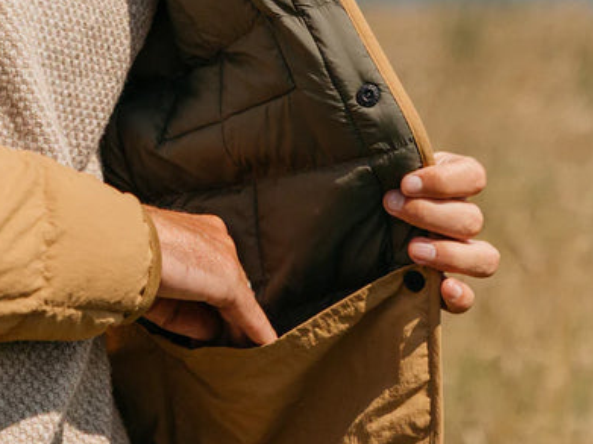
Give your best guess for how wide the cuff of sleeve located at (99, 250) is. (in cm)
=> 11
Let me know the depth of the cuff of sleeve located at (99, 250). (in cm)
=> 126
